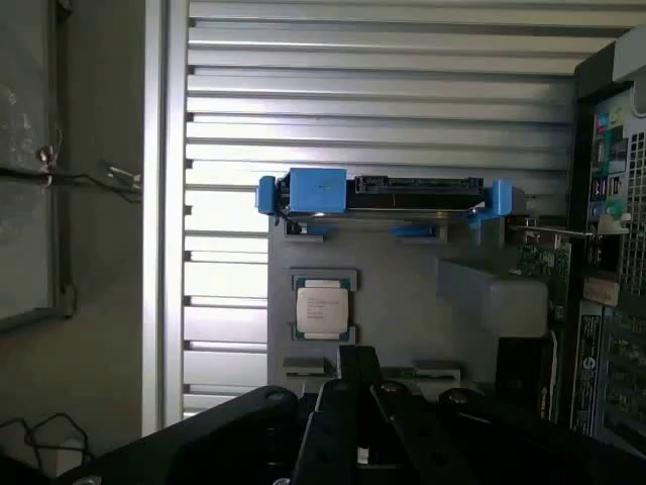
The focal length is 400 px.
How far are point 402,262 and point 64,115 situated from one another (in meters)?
1.210

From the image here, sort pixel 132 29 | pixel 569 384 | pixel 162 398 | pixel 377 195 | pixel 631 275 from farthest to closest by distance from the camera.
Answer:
pixel 132 29
pixel 162 398
pixel 569 384
pixel 631 275
pixel 377 195

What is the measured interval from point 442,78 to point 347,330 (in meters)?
0.227

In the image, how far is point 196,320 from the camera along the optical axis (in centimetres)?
34.9

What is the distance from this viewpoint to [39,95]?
3.452 ft

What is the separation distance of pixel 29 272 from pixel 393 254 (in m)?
1.137

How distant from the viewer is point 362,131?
13.33 inches

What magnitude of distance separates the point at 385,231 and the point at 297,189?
0.544 feet

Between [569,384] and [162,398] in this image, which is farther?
[162,398]

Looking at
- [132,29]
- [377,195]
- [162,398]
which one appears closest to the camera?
[377,195]

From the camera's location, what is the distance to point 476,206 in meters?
0.186

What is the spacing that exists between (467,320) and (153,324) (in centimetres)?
27.0

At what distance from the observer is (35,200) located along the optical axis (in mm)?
1075

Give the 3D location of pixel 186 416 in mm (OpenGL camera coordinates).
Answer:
(-121, -151, -353)

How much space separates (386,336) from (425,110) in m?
0.195

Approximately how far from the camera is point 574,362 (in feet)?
1.070

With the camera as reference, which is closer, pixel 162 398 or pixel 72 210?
pixel 162 398

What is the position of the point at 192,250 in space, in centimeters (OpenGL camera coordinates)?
(-11.4, -0.2, -34.8)

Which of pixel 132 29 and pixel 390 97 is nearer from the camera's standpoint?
pixel 390 97

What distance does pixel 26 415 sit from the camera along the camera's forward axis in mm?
1220

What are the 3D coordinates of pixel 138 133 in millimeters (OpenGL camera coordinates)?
(-525, 325, -1130)

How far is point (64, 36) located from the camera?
1.132 metres

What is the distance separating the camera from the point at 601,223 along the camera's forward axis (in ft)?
0.991
